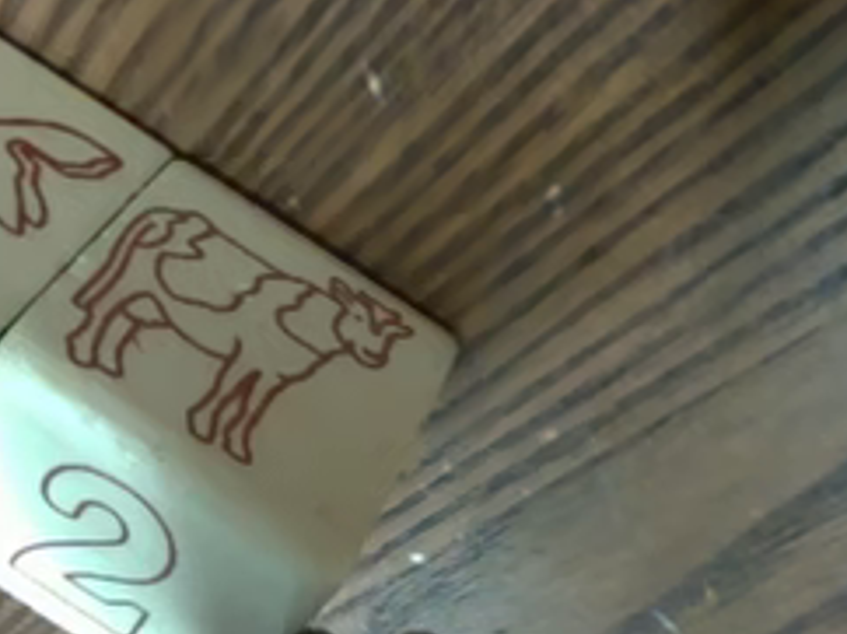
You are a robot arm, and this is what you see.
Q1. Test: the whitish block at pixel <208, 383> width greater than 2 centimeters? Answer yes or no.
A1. yes

